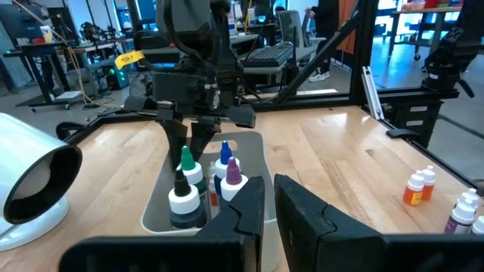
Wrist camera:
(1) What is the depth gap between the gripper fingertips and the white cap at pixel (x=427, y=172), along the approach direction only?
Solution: about 0.193m
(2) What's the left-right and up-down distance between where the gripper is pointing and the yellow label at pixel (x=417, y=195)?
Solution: right 0.219m, down 0.124m
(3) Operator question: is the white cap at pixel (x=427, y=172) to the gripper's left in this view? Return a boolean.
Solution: false
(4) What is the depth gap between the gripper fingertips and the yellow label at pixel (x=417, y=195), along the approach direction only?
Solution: about 0.180m
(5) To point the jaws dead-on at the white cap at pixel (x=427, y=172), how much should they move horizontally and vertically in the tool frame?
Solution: right 0.234m, down 0.098m
